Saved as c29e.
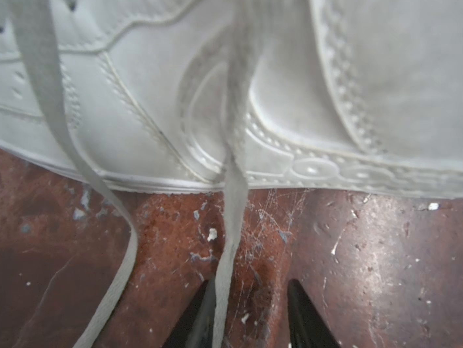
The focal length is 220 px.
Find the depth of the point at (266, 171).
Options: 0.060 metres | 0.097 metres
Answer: 0.060 metres
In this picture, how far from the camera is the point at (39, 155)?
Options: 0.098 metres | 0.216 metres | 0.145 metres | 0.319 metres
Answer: 0.098 metres
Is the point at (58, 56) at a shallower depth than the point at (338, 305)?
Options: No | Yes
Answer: Yes
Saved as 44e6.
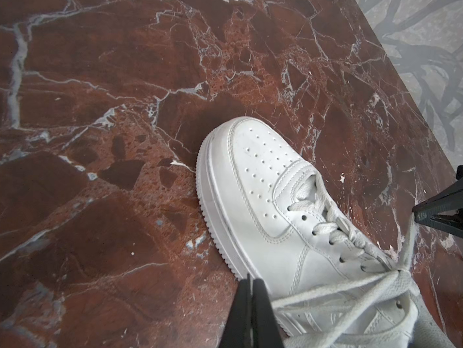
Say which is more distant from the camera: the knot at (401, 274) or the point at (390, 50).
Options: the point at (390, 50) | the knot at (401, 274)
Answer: the point at (390, 50)
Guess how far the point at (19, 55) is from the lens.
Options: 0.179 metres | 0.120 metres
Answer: 0.179 metres
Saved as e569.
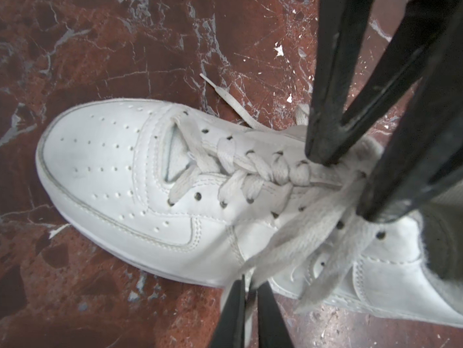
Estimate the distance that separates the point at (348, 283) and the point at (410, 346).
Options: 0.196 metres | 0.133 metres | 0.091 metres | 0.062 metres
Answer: 0.133 metres
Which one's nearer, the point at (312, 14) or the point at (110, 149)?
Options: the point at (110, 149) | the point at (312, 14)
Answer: the point at (110, 149)
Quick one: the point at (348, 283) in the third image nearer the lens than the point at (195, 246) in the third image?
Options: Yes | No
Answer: Yes
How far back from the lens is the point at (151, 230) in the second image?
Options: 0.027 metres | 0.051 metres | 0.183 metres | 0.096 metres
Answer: 0.183 metres
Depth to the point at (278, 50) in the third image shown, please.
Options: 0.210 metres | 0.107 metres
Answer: 0.210 metres
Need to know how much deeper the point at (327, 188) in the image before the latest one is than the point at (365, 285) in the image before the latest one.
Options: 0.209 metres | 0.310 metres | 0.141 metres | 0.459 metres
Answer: 0.141 metres
